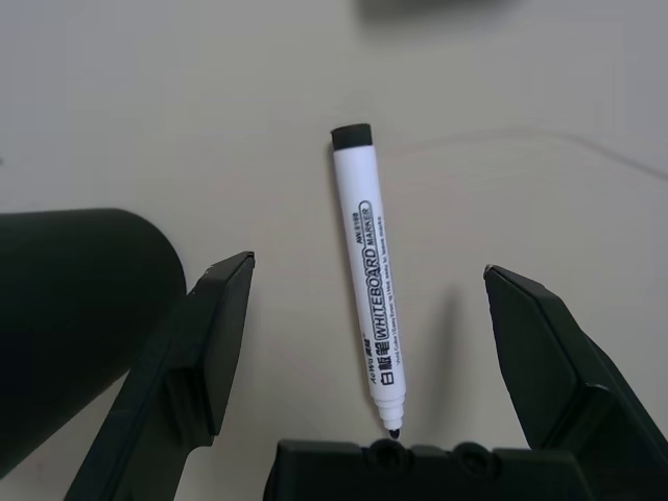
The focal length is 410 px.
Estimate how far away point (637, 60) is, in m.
0.131
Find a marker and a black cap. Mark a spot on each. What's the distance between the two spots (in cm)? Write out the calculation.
Marker: pixel (356, 166), depth ≈ 13.9 cm
Black cap: pixel (351, 136), depth ≈ 13.8 cm
Difference in the image plane ≈ 1.0 cm
Depth difference = 13.9 − 13.8 = 0.1 cm
Total distance = √(difference in the image plane² + depth difference²) = √(1.0² + 0.1²) = 1.0 cm
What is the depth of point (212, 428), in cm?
8.8
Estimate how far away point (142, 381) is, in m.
0.073
